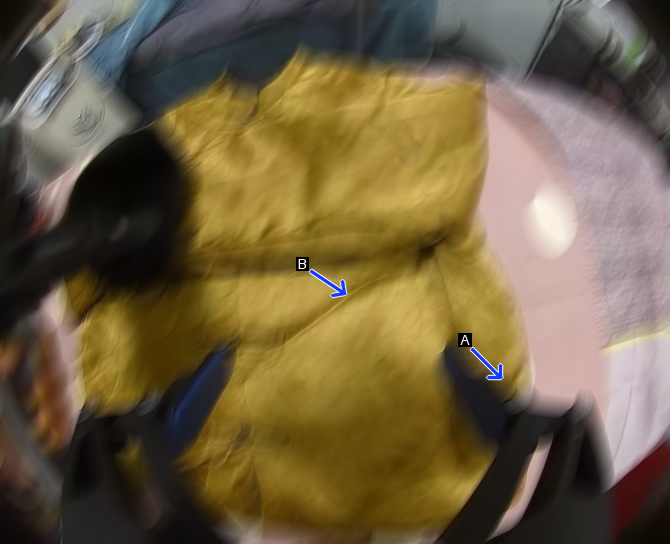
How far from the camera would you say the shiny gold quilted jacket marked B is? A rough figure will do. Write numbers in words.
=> One hundred ninety-four millimetres
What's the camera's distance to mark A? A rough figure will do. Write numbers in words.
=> One hundred forty-seven millimetres
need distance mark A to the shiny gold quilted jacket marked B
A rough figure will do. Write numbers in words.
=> One hundred thirty-seven millimetres
